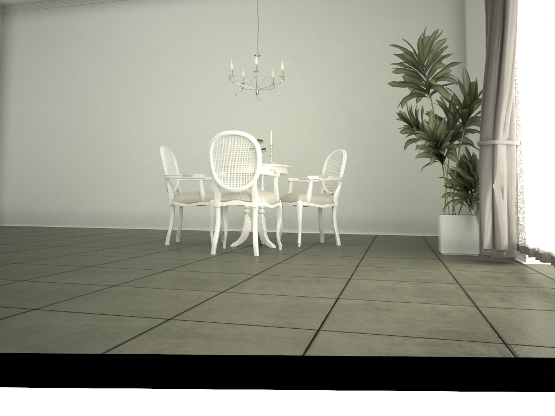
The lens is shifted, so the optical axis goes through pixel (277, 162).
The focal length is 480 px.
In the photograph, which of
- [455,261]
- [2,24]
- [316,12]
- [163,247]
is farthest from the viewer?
[2,24]

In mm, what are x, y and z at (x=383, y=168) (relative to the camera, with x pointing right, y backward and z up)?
(1542, -6964, -79)

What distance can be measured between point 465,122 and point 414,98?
110 inches

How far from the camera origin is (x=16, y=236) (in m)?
5.99

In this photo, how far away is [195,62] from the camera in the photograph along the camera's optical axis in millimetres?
7822

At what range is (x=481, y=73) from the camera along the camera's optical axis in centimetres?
554

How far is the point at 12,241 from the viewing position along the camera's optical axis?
528 cm

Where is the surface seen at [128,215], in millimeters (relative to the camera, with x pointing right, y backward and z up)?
(-2454, -7893, -876)

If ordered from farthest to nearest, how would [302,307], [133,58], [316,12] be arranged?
[133,58] → [316,12] → [302,307]

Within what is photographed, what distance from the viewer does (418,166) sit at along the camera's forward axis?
685cm

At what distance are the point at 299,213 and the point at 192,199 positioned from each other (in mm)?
1106

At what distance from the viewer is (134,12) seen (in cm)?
818

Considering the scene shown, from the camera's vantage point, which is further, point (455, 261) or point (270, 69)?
point (270, 69)

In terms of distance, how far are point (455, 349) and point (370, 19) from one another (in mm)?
6362

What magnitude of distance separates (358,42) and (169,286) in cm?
556

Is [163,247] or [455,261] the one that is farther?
[163,247]

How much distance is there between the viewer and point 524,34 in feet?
11.2

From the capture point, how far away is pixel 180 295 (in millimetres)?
2327

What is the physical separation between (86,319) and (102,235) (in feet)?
15.5

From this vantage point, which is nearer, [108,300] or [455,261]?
[108,300]

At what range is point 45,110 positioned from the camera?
8.45m

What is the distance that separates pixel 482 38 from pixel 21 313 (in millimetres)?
5272

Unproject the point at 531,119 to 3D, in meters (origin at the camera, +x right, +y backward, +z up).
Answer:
(1.79, -3.37, 0.30)
